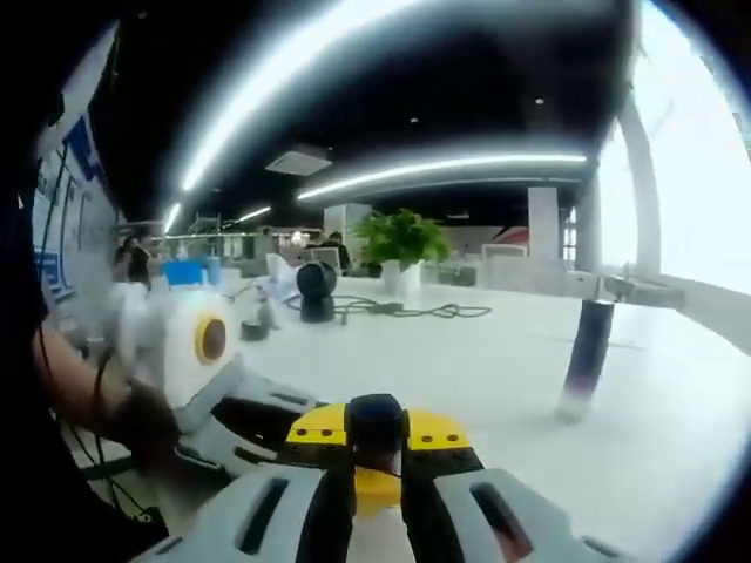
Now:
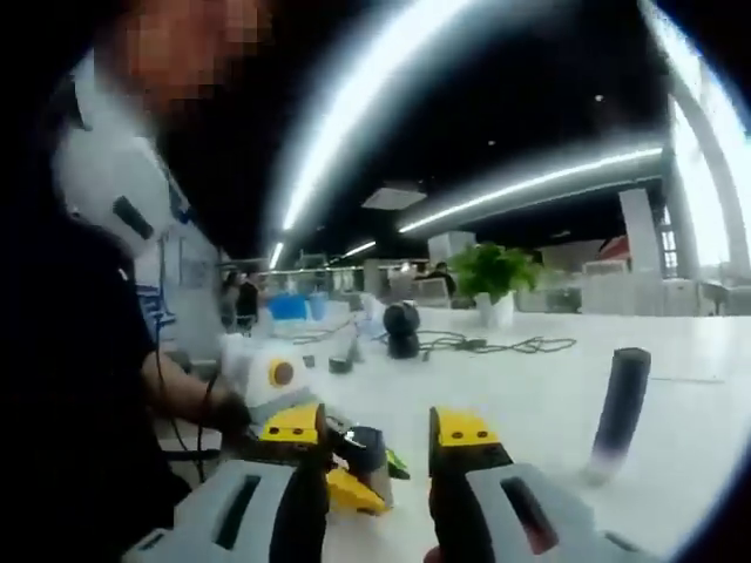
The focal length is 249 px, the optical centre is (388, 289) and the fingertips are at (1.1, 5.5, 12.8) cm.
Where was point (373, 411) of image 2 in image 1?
[305, 378]
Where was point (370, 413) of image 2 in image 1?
[305, 381]
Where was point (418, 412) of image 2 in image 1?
[348, 376]
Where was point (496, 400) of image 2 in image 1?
[427, 360]
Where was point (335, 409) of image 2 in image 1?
[273, 382]
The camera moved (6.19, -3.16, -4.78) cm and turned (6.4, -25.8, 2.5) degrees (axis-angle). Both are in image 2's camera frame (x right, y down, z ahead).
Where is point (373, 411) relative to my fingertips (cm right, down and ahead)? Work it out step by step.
In image 1: (305, 378)
Lens distortion: too large to triangulate
Estimated depth ~ 33.3 cm
Right of the camera ~ -2.1 cm
Down from the camera ~ 17.8 cm
From the fingertips = (right, down, depth) - fingertips = (-2.1, 17.8, 33.3) - (1.1, 5.5, 12.8) = (-3.2, 12.3, 20.5) cm
Between the fingers? no
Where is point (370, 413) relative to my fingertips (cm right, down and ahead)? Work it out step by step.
In image 1: (305, 381)
Lens distortion: small
With the camera's turn undone = (305, 381) rotated by (-6.4, 25.8, -2.5) degrees = (424, 411)
Disparity in x = 424 - 370 = 54 px
Pixels from centre = 424 - 388 = 36 px
Depth = (focal length * move right - pixels from centre * move ahead) / disparity = (249 * 6.19 - 36 * (-4.78)) / 54 = (1541.31 - (-172.08)) / 54 = 1713.39 / 54 = 31.7 cm
Right of the camera ~ -2.5 cm
Down from the camera ~ 17.3 cm
From the fingertips = (right, down, depth) - fingertips = (-2.5, 17.3, 31.7) - (1.1, 5.5, 12.8) = (-3.6, 11.8, 18.9) cm
Between the fingers? no
